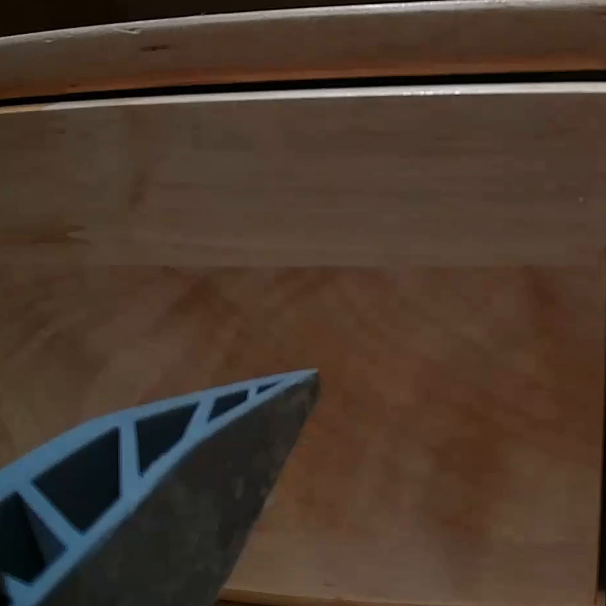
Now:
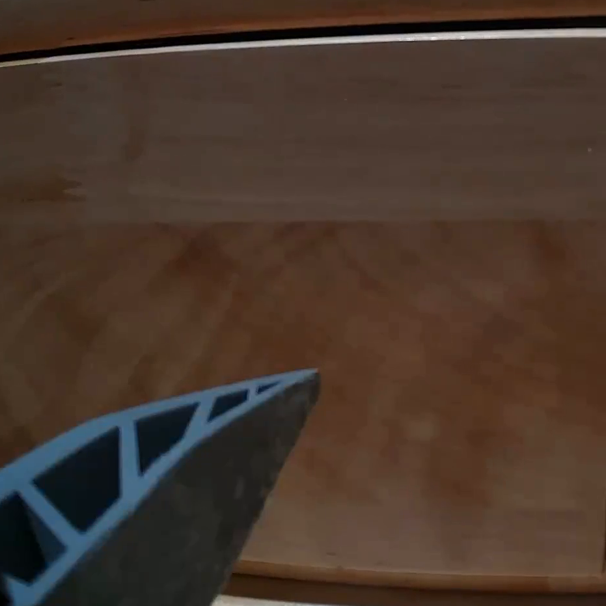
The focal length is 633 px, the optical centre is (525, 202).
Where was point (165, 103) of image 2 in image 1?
[167, 151]
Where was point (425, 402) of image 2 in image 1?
[421, 440]
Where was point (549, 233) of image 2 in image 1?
[542, 278]
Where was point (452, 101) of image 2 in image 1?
[447, 153]
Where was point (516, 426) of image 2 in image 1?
[510, 463]
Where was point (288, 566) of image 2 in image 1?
[286, 596]
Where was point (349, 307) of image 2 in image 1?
[346, 349]
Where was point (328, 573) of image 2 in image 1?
[326, 603]
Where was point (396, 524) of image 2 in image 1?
[392, 557]
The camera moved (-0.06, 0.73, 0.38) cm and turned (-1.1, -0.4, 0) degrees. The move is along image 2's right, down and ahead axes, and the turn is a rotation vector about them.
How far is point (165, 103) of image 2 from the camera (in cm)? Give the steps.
Match in image 1: (167, 151)
Lens distortion: too large to triangulate
Depth ≈ 12.5 cm
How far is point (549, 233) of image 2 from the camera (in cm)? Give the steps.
Match in image 1: (542, 278)
Lens distortion: small
Corrected for the turn = (542, 278) rotated by (1.1, 0.4, 0) degrees = (546, 266)
Shift in y = 266 - 233 = 33 px
Pixels from centre = 266 - 202 = 64 px
Depth = (focal length * move down - pixels from centre * move ahead) / shift = (633 * 0.73 - 64 * 0.38) / 33 = (462.09 - 24.32) / 33 = 437.77 / 33 = 13.3 cm
